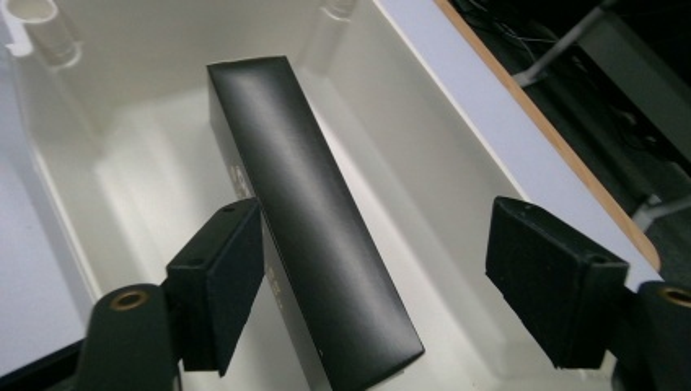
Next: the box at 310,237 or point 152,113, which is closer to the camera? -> The box at 310,237
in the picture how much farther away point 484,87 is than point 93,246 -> Roughly 197 mm
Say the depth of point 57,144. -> Roughly 181 mm
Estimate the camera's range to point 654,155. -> Roughly 1821 mm
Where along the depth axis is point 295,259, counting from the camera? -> Roughly 167 mm
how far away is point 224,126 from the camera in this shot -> Roughly 199 mm
